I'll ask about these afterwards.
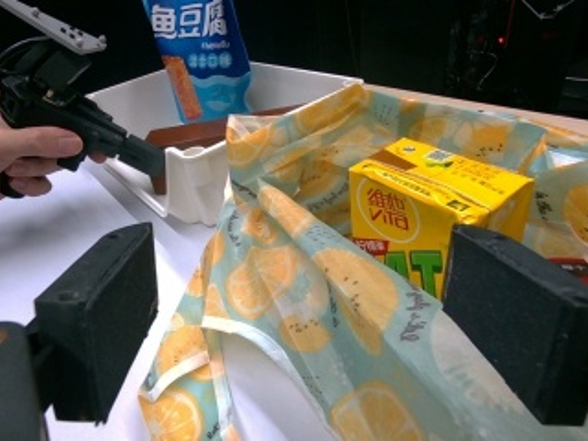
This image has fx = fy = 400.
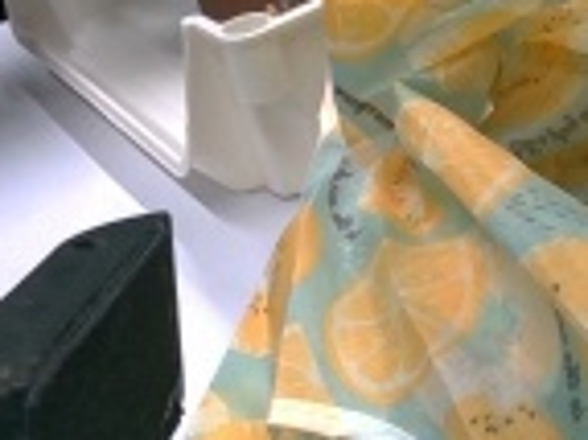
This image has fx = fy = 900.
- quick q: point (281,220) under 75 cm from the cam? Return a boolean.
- true
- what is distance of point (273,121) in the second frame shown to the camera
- 31.5 cm
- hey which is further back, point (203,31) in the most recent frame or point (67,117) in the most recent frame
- point (67,117) in the most recent frame
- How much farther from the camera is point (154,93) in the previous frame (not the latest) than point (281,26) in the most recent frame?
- 24.4 cm
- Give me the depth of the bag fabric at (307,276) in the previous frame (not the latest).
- 20.7 cm
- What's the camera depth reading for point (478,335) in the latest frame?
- 19.6 cm
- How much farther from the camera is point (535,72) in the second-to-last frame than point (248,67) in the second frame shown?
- 136.6 cm
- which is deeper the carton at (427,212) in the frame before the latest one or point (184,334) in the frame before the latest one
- point (184,334) in the frame before the latest one
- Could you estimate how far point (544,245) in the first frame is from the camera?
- 17.8 cm
